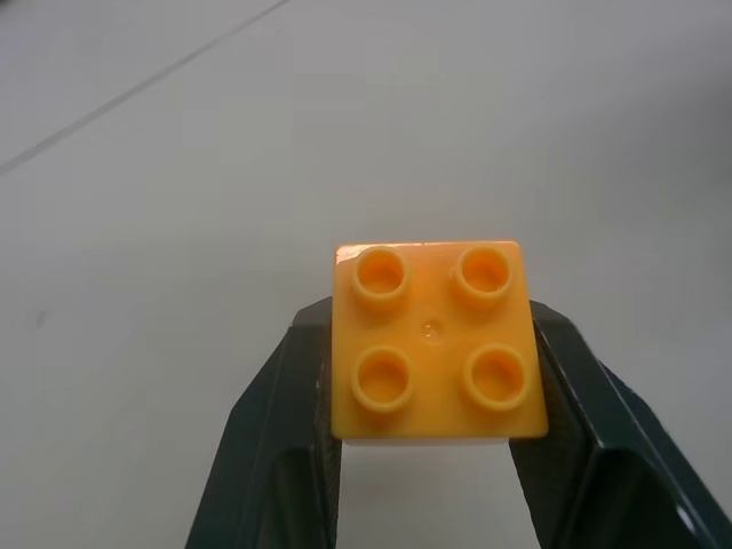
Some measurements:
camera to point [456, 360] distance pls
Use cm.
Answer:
7.2cm from the camera.
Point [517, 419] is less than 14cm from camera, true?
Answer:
Yep.
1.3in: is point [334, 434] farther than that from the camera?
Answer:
Yep.
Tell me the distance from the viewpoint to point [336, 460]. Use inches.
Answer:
It's roughly 2.9in from the lens.
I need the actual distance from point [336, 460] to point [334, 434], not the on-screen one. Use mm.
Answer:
I'd say 6mm.
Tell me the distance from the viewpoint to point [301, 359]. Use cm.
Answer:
The camera is 7.1cm from point [301, 359].
